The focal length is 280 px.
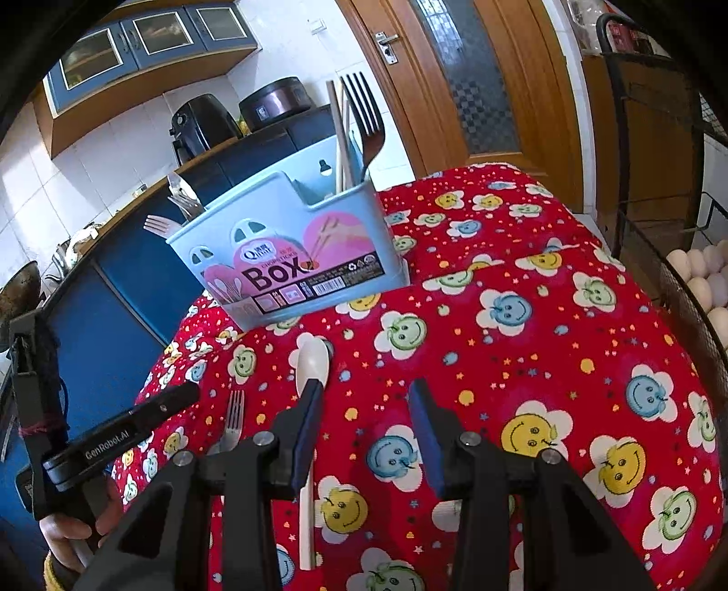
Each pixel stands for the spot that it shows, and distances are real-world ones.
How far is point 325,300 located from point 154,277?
1.866 feet

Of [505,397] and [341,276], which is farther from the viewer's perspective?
[341,276]

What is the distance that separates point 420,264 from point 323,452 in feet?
0.628

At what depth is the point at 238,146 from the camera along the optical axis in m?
0.707

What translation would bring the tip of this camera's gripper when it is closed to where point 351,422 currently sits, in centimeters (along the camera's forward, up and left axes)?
(3.7, -3.0, 1.0)

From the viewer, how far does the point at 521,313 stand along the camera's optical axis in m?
0.165

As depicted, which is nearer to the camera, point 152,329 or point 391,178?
point 152,329

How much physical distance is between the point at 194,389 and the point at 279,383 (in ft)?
0.236

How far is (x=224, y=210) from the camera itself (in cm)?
18.2

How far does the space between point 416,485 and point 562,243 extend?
22.7cm

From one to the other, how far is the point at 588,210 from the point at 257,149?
151.6 centimetres

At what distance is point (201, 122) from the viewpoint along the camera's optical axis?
71.5cm

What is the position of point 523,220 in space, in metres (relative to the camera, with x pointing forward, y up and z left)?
(0.241, 0.098, -0.162)

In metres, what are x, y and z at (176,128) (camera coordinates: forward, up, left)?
(0.708, 0.723, 0.728)

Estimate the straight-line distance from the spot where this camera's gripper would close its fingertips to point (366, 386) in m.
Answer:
0.053

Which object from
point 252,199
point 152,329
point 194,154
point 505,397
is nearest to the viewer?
point 505,397

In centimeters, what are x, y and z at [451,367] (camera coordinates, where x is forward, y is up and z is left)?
(16.4, -3.2, -5.3)

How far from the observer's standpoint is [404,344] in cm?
19.0

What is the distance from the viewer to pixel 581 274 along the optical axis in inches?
6.30

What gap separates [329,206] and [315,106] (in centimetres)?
136.6

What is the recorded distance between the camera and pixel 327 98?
1.084m

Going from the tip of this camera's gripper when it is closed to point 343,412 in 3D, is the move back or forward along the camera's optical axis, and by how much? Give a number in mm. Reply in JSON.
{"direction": "forward", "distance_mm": 45}

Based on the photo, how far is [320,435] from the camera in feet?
0.547

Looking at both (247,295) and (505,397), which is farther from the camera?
(247,295)

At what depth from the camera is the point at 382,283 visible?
237mm

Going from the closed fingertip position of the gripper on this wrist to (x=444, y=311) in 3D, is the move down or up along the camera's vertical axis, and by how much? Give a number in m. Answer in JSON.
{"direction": "up", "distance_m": 0.040}

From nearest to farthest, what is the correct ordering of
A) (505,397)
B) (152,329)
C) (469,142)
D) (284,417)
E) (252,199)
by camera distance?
(284,417) → (505,397) → (252,199) → (152,329) → (469,142)
